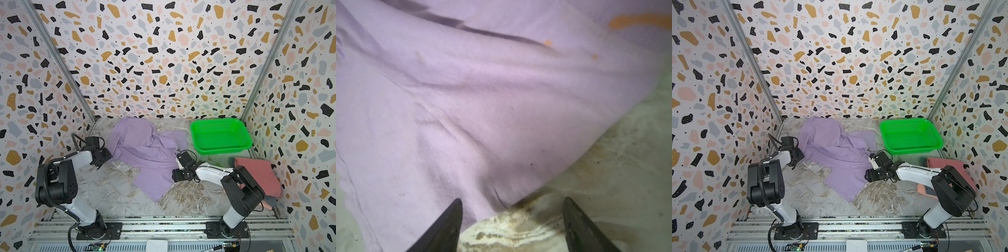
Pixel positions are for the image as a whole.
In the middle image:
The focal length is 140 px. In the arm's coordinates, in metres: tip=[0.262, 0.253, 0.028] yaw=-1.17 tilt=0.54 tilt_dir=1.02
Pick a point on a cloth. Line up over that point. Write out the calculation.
Cloth: at (467, 109)
Spot straight below the gripper: (517, 195)
Error right in the picture ≈ -0.039 m
Error up in the picture ≈ 0.061 m
Picture right, in the arm's axes = (cos(yaw), sin(yaw)) = (cos(-1.17), sin(-1.17)) = (0.390, -0.921)
Picture up, in the arm's axes = (-sin(yaw), cos(yaw)) = (0.921, 0.390)
Move = error right × picture right + error up × picture up = -0.039 × (0.390, -0.921) + 0.061 × (0.921, 0.390) = (0.041, 0.060) m
Goal = tip + move = (0.262, 0.253) + (0.041, 0.060) = (0.303, 0.313) m
Distance to move = √(0.041² + 0.060²) = 0.073 m
Already lined up (within 0.02 m)? 0.073 ≥ 0.02, so no
